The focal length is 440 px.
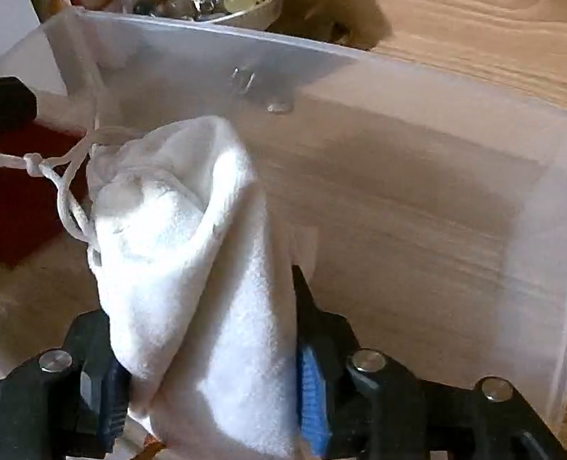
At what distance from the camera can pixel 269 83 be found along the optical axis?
18.2 centimetres

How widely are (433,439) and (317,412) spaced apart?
23mm

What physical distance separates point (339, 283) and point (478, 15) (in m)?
0.195

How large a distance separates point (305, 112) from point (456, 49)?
0.148m

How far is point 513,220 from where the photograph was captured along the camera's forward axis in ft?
0.578

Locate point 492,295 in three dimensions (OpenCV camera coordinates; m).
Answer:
(0.090, 0.030, 0.172)

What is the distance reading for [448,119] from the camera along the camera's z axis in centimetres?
15.5

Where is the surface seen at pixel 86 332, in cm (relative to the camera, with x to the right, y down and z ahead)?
(-4.0, 2.3, 8.4)

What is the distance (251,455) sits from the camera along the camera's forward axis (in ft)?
0.277

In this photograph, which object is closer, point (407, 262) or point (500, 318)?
point (500, 318)

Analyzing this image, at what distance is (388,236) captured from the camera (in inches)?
7.63

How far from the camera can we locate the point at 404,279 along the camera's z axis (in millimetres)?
182

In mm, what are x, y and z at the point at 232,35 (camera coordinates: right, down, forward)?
(-19, -80, 167)

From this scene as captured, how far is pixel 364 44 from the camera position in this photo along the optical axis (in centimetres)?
27.9

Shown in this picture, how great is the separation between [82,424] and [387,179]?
16.7 centimetres

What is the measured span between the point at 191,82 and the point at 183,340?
155 millimetres

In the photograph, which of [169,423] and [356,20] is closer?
[169,423]

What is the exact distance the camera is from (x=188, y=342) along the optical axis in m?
0.085

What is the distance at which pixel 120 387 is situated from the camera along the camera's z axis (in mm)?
76

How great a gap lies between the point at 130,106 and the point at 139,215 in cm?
18.5

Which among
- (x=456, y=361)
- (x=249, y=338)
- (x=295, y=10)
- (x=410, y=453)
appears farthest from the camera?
(x=295, y=10)

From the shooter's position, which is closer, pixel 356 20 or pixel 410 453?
pixel 410 453

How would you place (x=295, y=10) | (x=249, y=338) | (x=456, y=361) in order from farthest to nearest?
(x=295, y=10)
(x=456, y=361)
(x=249, y=338)
